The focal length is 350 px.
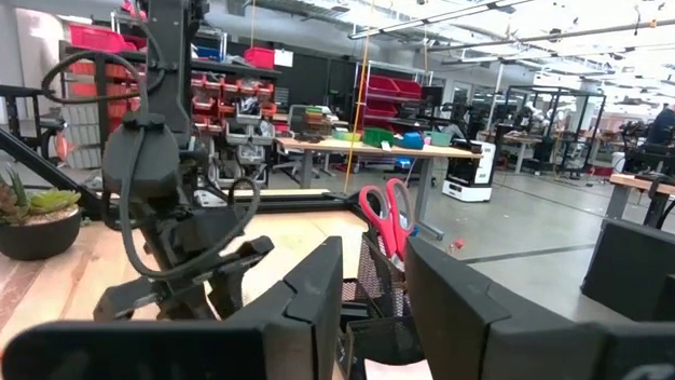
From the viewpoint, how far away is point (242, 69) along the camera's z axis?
2.219 m

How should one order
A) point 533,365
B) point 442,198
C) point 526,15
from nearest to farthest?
point 533,365 < point 442,198 < point 526,15

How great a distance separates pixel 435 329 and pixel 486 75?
648.1 cm

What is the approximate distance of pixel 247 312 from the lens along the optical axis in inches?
2.41

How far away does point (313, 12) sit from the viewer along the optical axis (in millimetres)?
5241

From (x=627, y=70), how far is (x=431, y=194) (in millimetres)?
4018

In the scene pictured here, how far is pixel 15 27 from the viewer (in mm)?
4033

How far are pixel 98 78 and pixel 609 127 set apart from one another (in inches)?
270.24

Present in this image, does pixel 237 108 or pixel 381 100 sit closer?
pixel 237 108

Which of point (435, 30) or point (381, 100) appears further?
point (435, 30)

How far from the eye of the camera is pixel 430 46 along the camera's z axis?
5.601m

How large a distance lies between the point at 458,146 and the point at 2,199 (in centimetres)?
355.9

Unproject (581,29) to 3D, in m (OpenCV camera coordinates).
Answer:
(3.631, -2.380, 5.086)

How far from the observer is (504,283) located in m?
2.450

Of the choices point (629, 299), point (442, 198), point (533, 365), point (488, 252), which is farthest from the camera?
point (442, 198)

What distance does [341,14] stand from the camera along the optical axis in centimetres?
530.4

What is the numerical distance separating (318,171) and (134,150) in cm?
451.7

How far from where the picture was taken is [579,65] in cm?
554.9

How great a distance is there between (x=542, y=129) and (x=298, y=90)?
13.305ft

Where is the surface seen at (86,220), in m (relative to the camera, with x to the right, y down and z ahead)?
(-0.427, 0.052, 0.588)

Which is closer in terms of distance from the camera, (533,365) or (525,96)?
(533,365)

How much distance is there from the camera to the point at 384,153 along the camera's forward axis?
2559 mm

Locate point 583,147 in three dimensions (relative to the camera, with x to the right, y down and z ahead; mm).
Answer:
(4120, -711, 5730)
